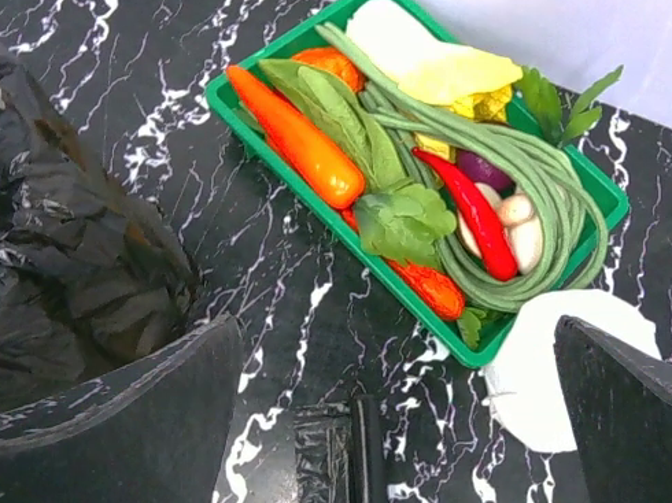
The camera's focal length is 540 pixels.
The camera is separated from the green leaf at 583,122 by 521 mm.
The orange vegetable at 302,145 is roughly 41 mm across.
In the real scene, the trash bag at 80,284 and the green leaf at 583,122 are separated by 449 mm, point to point.
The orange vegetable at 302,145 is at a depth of 492 mm.
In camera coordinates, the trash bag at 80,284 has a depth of 243 mm.
